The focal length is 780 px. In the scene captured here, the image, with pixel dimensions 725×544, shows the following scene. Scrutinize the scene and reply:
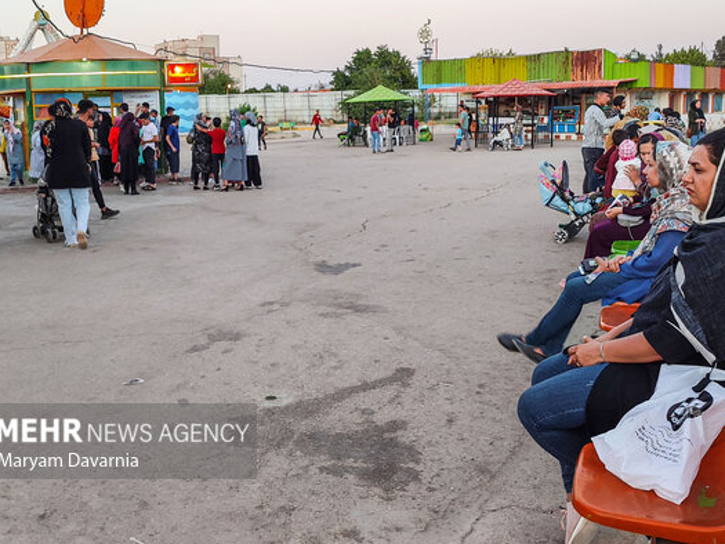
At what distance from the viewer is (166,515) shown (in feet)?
11.3

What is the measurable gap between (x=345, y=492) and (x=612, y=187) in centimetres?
568

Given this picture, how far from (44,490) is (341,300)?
376 centimetres

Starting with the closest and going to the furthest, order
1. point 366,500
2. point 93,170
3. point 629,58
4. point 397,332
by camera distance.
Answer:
1. point 366,500
2. point 397,332
3. point 93,170
4. point 629,58

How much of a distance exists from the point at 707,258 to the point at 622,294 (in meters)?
2.10

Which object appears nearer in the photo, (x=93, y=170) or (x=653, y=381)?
(x=653, y=381)

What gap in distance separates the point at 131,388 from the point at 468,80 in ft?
128

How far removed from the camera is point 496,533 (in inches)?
128

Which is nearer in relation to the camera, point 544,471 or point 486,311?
point 544,471

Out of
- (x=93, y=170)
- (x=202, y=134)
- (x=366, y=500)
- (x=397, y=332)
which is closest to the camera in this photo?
(x=366, y=500)

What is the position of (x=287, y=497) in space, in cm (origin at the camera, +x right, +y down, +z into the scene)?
(-34, 103, 359)

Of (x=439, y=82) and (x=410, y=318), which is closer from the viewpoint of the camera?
(x=410, y=318)

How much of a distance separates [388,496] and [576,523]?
35.6 inches

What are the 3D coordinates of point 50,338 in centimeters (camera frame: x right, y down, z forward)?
(-241, 52, 612)

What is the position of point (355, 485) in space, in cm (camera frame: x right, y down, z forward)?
(-3, 100, 369)

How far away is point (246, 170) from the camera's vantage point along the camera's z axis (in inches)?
657

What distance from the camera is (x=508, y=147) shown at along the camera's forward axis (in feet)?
98.3

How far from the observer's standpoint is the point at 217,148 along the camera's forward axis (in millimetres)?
16918

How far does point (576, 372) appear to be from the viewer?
9.75ft

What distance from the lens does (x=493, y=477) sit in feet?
12.3

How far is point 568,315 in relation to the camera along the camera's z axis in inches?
187

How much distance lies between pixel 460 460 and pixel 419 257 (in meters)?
5.27

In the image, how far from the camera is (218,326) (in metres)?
6.37
